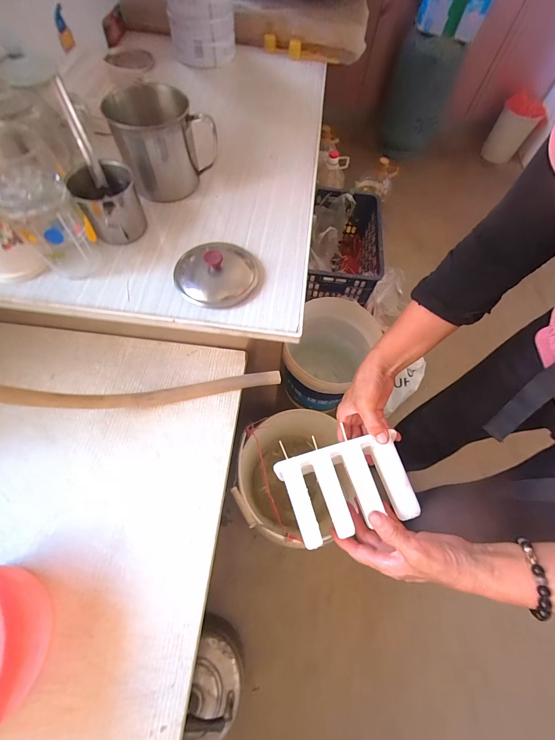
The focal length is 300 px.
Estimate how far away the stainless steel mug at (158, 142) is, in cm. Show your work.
Endpoints: (138, 82), (188, 197)
True span: about 17.4 cm
Apparent span = sqrt((188 - 138)^2 + (197 - 82)^2) = 125 px
Depth = focal length * true span / apparent span = 300 * 17.4 / 125 = 41.8 cm
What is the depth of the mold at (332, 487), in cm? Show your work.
Endpoints: (292, 507), (406, 472)
True span: about 14.9 cm
Apparent span = sqrt((406 - 292)^2 + (507 - 472)^2) = 119 px
Depth = focal length * true span / apparent span = 300 * 14.9 / 119 = 37.6 cm
